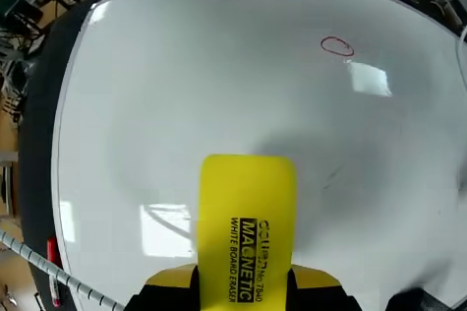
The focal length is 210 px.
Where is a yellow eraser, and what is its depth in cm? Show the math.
Location: (245, 224)
Edge pixels: (197, 248), (291, 253)
Span in the image = √((291 − 197)² + (253 − 248)²) = 94 px
Actual span ≈ 4.4 cm
Depth = focal length × actual span / span in the image = 210 × 4.4 / 94 = 9.8 cm
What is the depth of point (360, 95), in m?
0.185
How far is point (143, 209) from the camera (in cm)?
19.1
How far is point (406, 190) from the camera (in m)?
0.183
